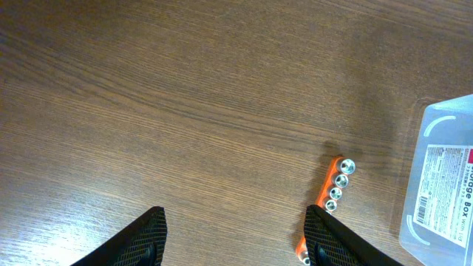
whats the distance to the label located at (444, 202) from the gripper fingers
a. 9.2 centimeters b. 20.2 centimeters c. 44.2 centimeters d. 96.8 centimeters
b
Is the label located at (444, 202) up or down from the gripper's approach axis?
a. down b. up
a
